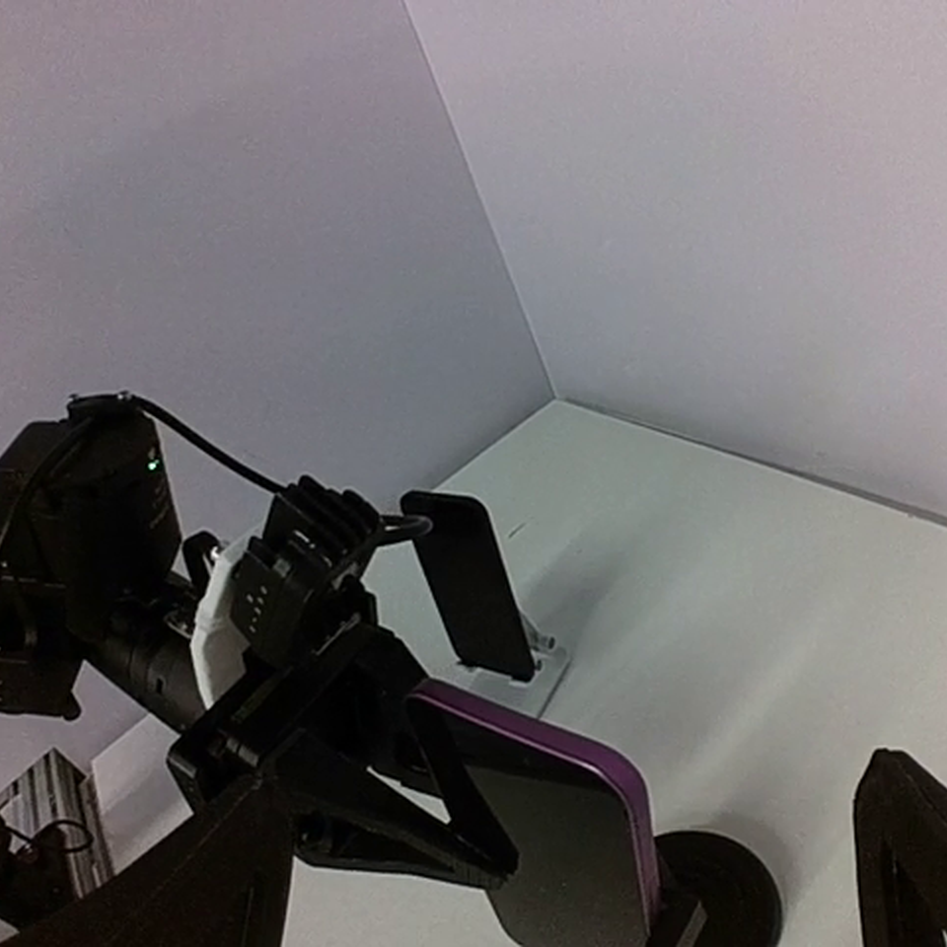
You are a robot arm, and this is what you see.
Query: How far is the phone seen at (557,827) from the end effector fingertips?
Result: I'd put it at 3.1 in.
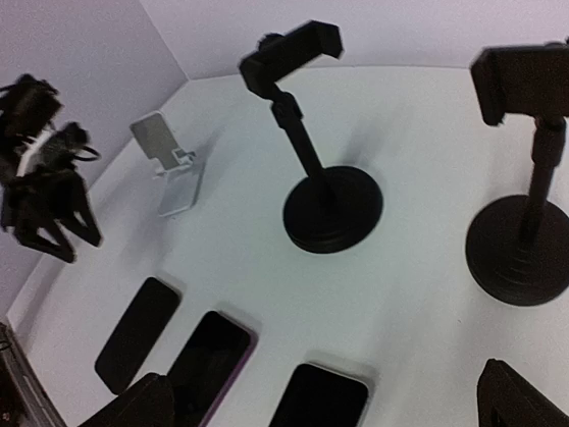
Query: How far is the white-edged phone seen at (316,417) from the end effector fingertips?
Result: I'd put it at 7.6 in.
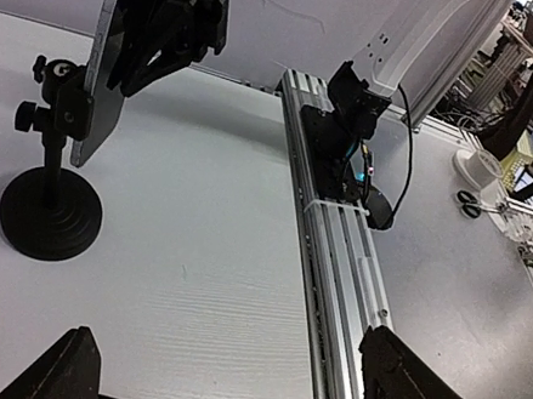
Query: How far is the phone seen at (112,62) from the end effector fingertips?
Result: I'd put it at 8.2 in.
